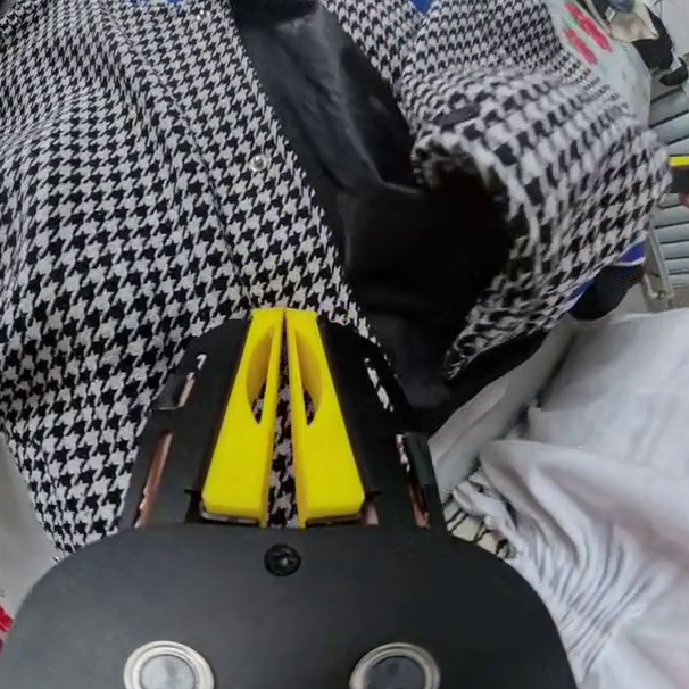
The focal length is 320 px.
Prompt: Camera distance of the spot at (309, 450)?
[A] 6 in [B] 3 in [C] 26 in [D] 13 in
Response: B

Prompt: For this image, determine the depth of the spot at (93, 206).
[A] 8 in [B] 15 in [C] 4 in
Response: C

Prompt: What depth would a depth sensor at the camera report for the spot at (77, 67)?
[A] 4 in [B] 3 in
Response: A

Prompt: Checking: how far is the spot at (235, 334) from the spot at (315, 553)?
[A] 23 in [B] 12 in [C] 3 in [D] 6 in
Response: C

Prompt: Where along the depth axis is the spot at (343, 351), counting from the camera?
[A] 4 in [B] 2 in [C] 7 in
Response: A

Prompt: Could you figure out which of the spot at (315, 553) and the spot at (235, 334) is farther away?
[A] the spot at (315, 553) [B] the spot at (235, 334)
Response: B

Prompt: For this image, determine the depth of the spot at (357, 503).
[A] 5 in [B] 8 in [C] 2 in [D] 3 in
Response: D

